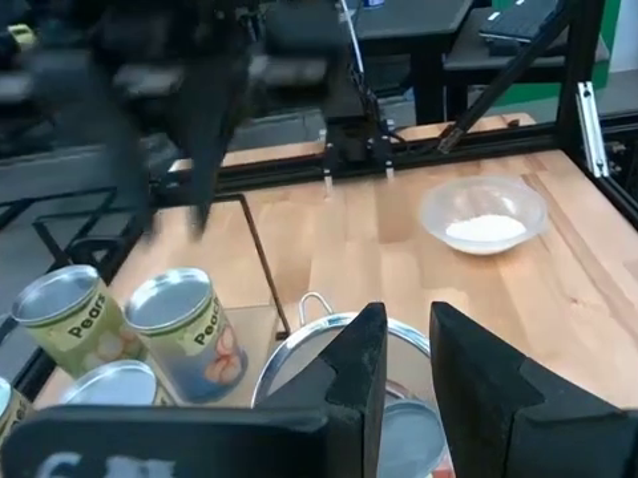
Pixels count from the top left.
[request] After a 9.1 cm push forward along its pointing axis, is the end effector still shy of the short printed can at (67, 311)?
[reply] Yes.
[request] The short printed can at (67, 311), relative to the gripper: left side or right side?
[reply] Left, no doubt.
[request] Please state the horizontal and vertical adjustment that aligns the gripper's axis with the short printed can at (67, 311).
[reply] You'd move 25.2 cm left and 11.4 cm down.
